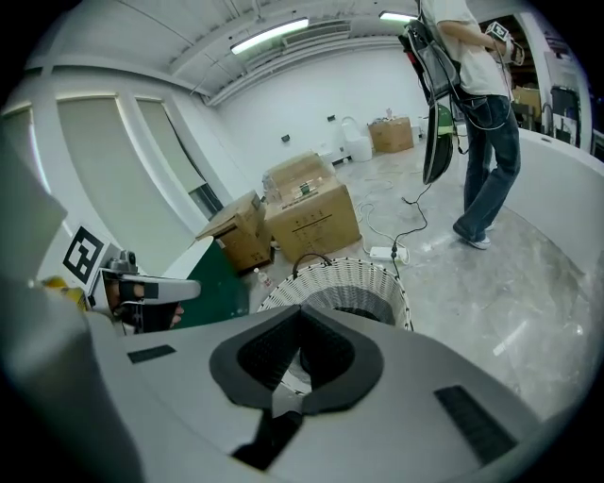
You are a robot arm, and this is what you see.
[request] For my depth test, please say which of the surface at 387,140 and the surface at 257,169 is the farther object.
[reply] the surface at 257,169
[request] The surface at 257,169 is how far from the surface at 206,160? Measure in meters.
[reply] approximately 1.45 meters
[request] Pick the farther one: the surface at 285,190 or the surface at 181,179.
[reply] the surface at 181,179
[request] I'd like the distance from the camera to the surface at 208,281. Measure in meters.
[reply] approximately 0.65 meters
